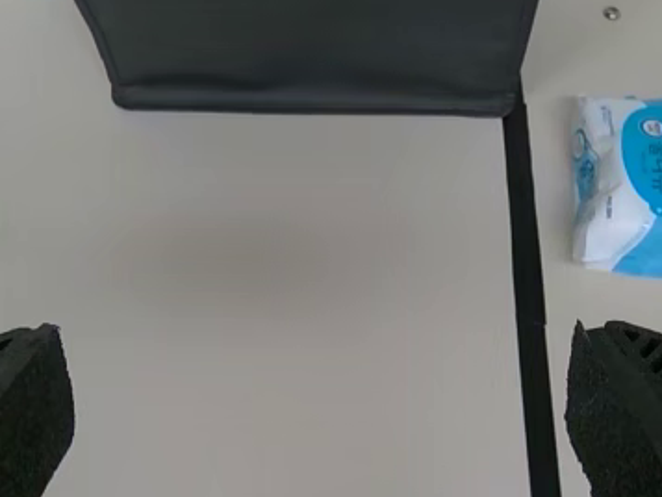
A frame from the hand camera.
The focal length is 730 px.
Operator: Find the black strip and give the pixel.
Robot: (538, 392)
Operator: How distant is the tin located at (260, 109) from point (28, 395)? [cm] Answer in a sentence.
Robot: There isn't a tin in this view.
Operator: What depth would a depth sensor at the camera report for the wipes pack? [cm] Answer in a sentence.
Robot: From where the picture was taken, the wipes pack is about 44.6 cm away.
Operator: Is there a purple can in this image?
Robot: No.
Operator: How far away from the viewer does point (201, 286) sit? [cm] Answer in a sentence.
Robot: The estimated depth of point (201, 286) from the camera is 48.7 cm.
Operator: What depth would a depth sensor at the camera report for point (282, 260)? [cm] Answer in a sentence.
Robot: In this image, the depth of point (282, 260) is roughly 49.4 cm.
